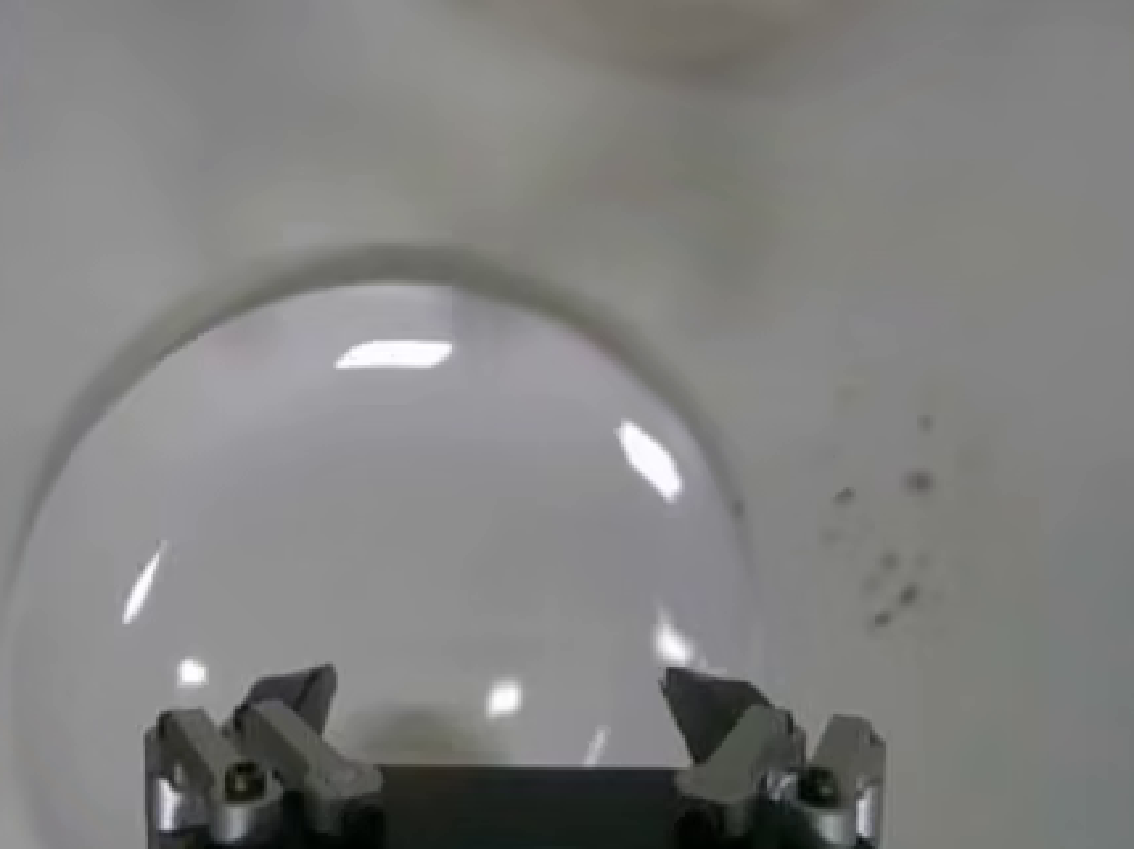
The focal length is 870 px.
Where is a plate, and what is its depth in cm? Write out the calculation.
Pixel: (403, 522)
Edge pixels: (14, 666), (707, 463)
Apparent span = sqrt((707 - 14)^2 + (666 - 463)^2) = 722 px
True span ≈ 30.1 cm
Depth = focal length * true span / apparent span = 870 * 30.1 / 722 = 36.3 cm
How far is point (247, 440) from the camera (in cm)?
36.8
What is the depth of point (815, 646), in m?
0.424
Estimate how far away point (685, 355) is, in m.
0.411
